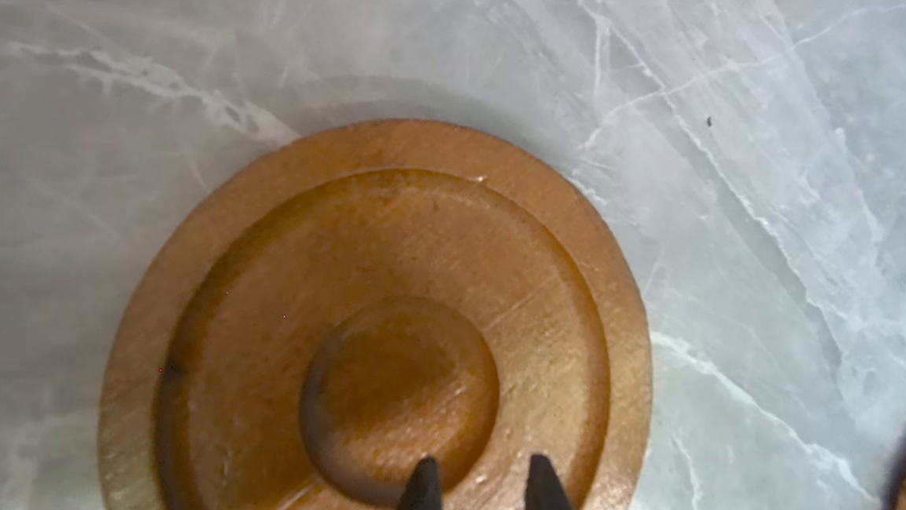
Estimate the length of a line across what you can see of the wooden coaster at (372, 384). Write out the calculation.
True size ≈ 10.9 cm
Edges: (102, 394), (650, 390)
Apparent size = √((650 - 102)² + (394 - 390)²) = 548 px
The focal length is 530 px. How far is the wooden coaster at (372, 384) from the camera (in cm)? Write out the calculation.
Depth = focal length × true size / apparent size = 530 × 10.9 / 548 = 10.5 cm
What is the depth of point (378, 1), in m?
0.12
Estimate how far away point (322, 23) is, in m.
0.11
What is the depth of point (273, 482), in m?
0.10
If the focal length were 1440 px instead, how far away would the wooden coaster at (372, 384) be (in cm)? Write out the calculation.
Depth = focal length × true size / apparent size = 1440 × 10.9 / 548 = 28.6 cm
